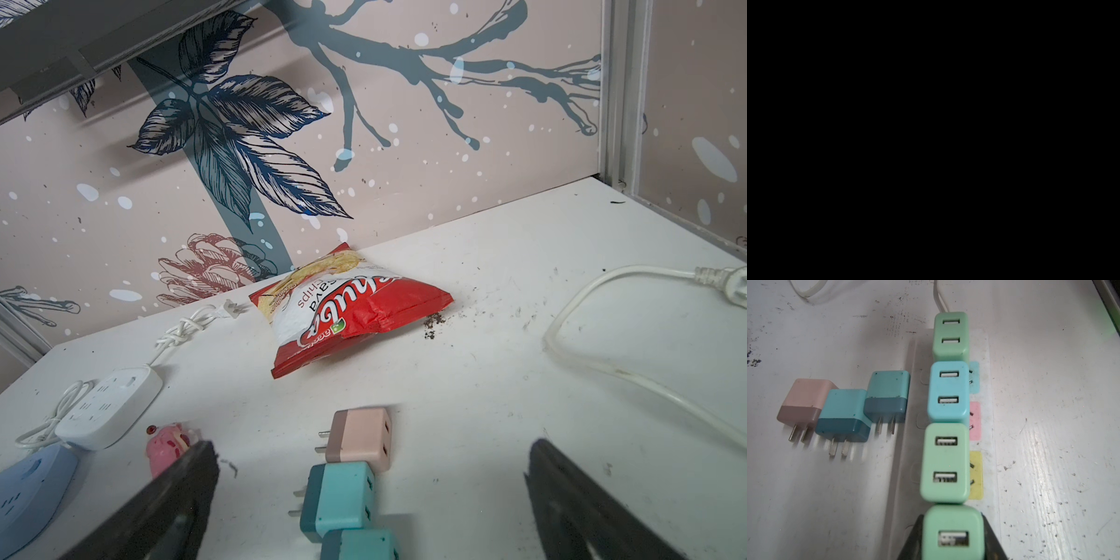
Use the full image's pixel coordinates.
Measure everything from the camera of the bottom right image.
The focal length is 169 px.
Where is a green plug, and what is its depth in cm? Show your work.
Position in the image: (952, 541)
Edge pixels: (921, 541), (984, 541)
Size in pixels = 984 - 921 = 63 px
Physical size ≈ 2.6 cm
Depth = focal length · physical size / size in pixels = 169 · 2.6 / 63 = 7.0 cm
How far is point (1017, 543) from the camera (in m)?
0.138
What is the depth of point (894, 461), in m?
0.166
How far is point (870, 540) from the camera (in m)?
0.144
